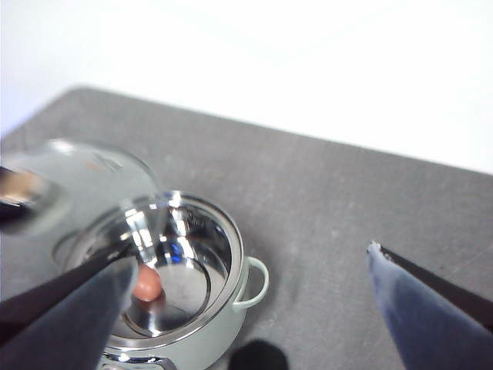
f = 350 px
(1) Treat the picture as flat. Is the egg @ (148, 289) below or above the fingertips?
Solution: Below.
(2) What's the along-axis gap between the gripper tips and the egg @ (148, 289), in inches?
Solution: 11.1
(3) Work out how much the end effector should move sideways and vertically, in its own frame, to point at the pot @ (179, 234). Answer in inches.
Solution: 4.6 left, 8.1 down
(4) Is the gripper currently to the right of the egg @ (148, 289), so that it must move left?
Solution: Yes.
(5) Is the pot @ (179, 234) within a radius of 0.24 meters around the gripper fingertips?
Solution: No.
